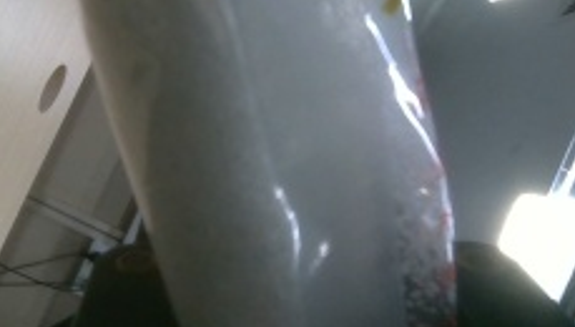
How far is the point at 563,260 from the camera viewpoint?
2882 millimetres

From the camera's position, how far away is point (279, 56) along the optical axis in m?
0.063

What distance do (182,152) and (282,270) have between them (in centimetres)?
1.8

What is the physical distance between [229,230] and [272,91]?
17 mm

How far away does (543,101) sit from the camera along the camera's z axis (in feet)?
10.388

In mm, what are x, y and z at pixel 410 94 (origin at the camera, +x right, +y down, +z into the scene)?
(15, -9, 70)

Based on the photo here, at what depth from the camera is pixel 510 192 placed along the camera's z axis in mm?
3158

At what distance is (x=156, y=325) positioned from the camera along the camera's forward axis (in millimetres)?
65

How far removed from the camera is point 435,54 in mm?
3732

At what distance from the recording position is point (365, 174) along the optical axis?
0.224 ft

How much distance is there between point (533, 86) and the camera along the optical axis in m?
3.227

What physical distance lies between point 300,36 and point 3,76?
38.2 centimetres

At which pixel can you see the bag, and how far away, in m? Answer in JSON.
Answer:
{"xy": [272, 127], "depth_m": 0.064}

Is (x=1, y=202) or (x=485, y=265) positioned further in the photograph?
(x=1, y=202)

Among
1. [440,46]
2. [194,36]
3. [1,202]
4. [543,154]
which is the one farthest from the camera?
[440,46]

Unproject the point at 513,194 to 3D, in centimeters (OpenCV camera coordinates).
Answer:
(122.1, 16.7, 314.8)

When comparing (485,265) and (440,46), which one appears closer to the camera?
(485,265)

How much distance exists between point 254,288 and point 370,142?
2.2 centimetres
